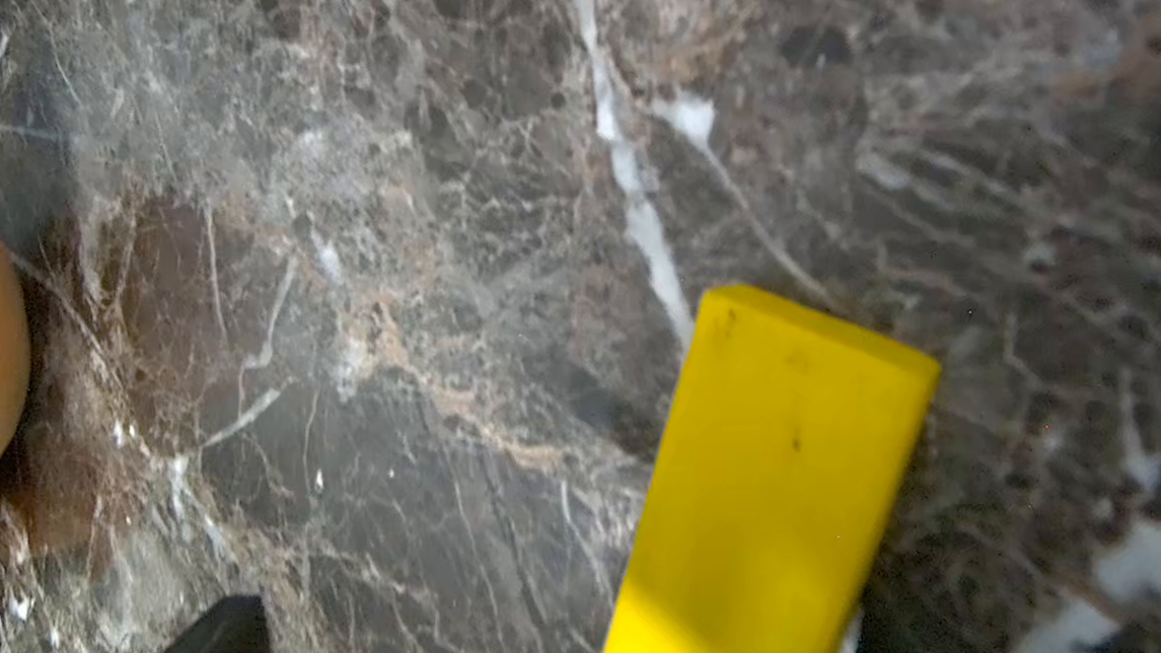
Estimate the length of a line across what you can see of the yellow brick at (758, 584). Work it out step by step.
Physical size ≈ 3.1 cm
Endpoints: (632, 549), (854, 612)
Apparent size = √((854 - 632)² + (612 - 549)²) = 231 px
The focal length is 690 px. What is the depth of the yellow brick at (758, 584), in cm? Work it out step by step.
Distance = focal length · physical size / apparent size = 690 · 3.1 / 231 = 9.3 cm
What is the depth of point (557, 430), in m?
0.129
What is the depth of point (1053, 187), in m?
0.085
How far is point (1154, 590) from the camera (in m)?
0.080
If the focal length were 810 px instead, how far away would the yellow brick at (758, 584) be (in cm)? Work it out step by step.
Distance = focal length · physical size / apparent size = 810 · 3.1 / 231 = 10.9 cm
